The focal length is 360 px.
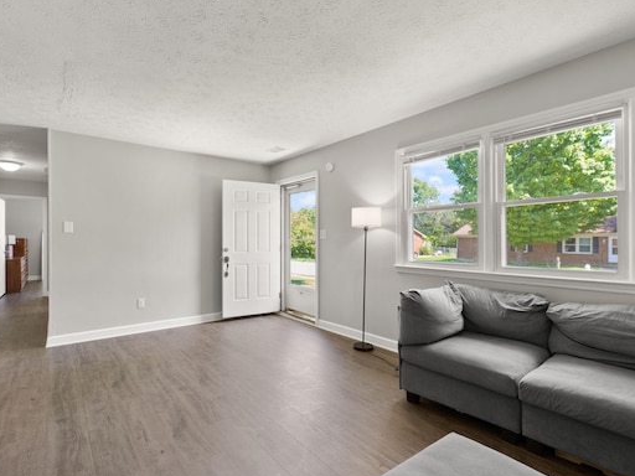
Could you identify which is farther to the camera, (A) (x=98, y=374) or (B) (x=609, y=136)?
(A) (x=98, y=374)

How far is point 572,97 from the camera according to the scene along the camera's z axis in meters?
2.65

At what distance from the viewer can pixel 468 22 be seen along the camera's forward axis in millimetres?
2150

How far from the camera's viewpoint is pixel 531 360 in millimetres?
2304

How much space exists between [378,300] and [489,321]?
4.58ft

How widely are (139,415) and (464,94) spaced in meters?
3.61

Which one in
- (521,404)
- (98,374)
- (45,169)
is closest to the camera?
(521,404)

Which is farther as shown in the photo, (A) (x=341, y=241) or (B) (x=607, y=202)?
(A) (x=341, y=241)

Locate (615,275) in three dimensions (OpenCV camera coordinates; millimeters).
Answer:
(1989, 254, 2497)

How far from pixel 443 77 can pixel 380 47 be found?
731 millimetres

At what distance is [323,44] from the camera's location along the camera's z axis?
7.65 feet

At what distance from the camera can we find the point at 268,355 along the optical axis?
3.64 metres

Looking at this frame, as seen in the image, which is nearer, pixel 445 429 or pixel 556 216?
pixel 445 429

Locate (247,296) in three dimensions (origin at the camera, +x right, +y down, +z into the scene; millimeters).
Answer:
(-1048, 872, 5233)

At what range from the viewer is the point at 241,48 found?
236 cm

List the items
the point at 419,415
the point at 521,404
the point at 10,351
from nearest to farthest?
1. the point at 521,404
2. the point at 419,415
3. the point at 10,351

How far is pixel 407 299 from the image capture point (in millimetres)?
2691

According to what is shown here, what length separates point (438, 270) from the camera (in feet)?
11.2

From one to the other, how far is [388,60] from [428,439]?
251 cm

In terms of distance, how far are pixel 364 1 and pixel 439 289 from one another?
6.77 feet

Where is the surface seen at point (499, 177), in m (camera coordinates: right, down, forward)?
(1.52, -0.51, 3.10)

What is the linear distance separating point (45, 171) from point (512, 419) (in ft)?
25.1

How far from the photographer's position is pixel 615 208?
8.27 feet
